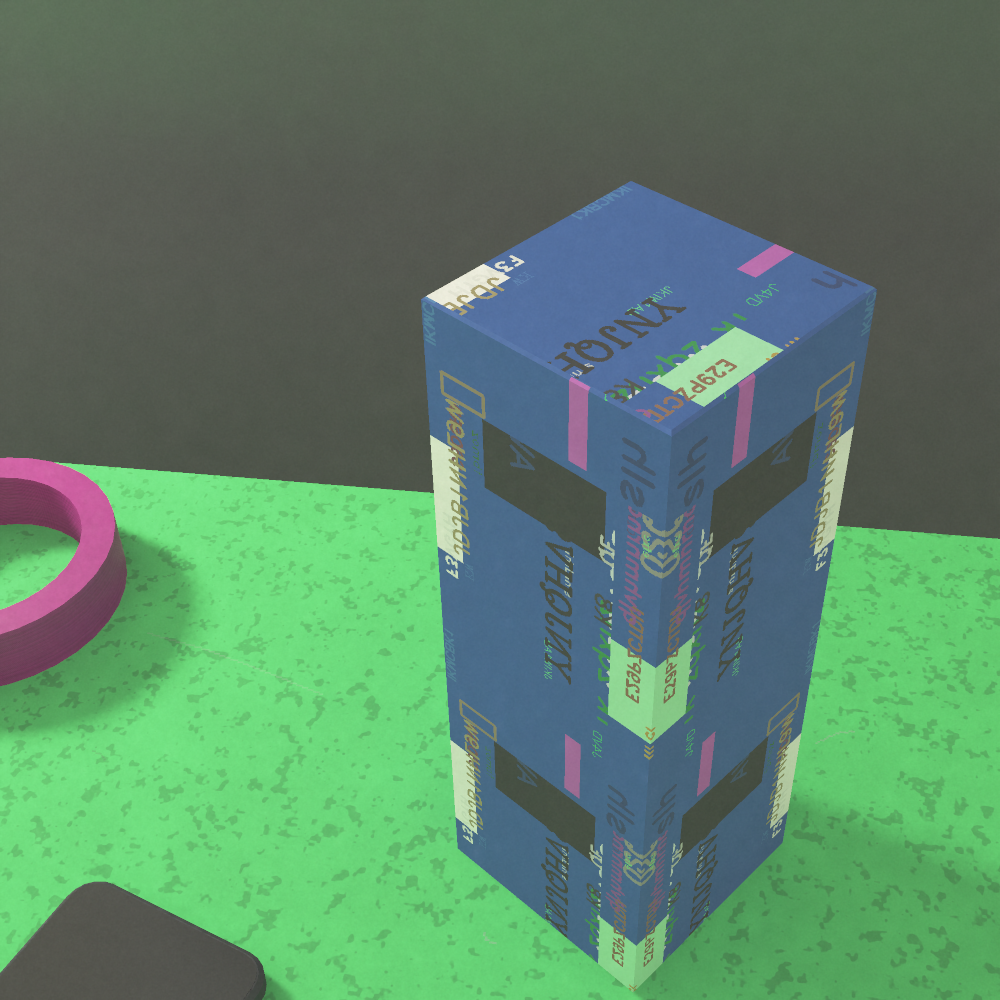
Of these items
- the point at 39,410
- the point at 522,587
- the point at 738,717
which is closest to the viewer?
the point at 522,587

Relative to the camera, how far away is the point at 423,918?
1.473 feet

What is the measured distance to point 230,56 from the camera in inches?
28.43

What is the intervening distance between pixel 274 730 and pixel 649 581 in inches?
8.70

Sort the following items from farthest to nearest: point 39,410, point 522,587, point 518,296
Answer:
point 39,410 > point 522,587 > point 518,296

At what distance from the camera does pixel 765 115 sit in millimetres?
702

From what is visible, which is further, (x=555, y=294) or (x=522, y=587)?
(x=522, y=587)

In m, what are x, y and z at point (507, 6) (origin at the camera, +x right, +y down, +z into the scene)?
(0.003, -0.227, 0.685)

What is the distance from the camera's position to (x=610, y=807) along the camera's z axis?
384 millimetres

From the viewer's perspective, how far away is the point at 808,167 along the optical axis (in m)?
0.716

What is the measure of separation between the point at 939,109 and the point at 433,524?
1.033 ft

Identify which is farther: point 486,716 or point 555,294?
point 486,716

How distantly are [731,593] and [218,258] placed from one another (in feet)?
1.701

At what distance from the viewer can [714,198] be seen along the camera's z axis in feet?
2.408

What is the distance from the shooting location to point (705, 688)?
364 mm

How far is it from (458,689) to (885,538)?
228 millimetres

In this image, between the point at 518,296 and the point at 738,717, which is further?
the point at 738,717

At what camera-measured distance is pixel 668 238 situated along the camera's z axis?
348 mm

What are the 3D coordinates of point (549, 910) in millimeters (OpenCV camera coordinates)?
(15, 122, 441)

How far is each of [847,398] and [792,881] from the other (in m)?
0.178

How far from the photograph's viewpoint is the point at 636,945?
41.2 centimetres

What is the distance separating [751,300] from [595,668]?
0.095 metres

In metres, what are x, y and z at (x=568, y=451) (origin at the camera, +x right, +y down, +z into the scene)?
(0.015, -0.010, 0.321)
